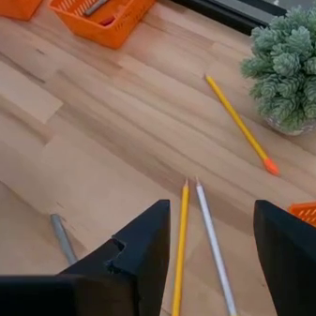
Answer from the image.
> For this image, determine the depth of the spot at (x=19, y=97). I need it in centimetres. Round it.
Approx. 47 cm.
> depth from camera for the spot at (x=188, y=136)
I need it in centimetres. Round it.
Approx. 41 cm.
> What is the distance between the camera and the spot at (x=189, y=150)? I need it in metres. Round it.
Approx. 0.40 m.
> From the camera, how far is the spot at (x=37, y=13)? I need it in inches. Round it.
Approx. 21 in.
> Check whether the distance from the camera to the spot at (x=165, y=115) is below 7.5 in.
Nope.
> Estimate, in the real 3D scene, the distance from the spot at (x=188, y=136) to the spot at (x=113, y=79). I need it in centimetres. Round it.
Approx. 15 cm.
